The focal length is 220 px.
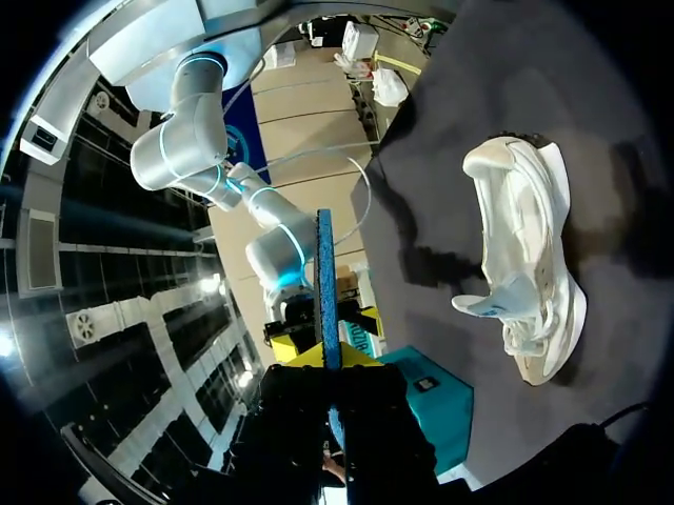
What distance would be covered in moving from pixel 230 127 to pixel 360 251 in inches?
69.13

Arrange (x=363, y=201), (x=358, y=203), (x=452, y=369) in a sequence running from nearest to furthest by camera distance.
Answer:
(x=452, y=369), (x=363, y=201), (x=358, y=203)

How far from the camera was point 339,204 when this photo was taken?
2.19 metres

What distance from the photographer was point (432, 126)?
1.082ft

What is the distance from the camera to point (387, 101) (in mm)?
1466

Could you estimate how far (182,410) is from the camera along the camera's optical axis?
3401 millimetres

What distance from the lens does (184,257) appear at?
5205 millimetres

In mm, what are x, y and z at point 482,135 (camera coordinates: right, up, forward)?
(209, 174, 228)

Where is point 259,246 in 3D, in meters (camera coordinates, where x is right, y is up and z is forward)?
(-0.148, 0.022, 0.419)

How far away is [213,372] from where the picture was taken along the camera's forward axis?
525.5 centimetres

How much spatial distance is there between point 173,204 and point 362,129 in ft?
19.17

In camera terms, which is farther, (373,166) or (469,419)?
(373,166)

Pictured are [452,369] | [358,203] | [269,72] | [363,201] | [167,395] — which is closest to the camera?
[452,369]

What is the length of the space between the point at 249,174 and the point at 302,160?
1.66 m

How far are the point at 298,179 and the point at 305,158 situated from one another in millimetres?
239

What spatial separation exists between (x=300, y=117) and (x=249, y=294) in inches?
78.75

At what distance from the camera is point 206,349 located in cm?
533.7

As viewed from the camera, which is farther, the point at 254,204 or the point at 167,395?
the point at 167,395

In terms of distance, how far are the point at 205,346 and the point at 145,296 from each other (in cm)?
252.1

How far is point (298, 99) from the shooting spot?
2032 mm

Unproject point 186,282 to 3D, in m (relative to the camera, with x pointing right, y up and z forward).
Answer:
(-4.081, -0.676, 5.139)

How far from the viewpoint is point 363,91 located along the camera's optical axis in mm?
1995

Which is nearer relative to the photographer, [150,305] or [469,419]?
[469,419]
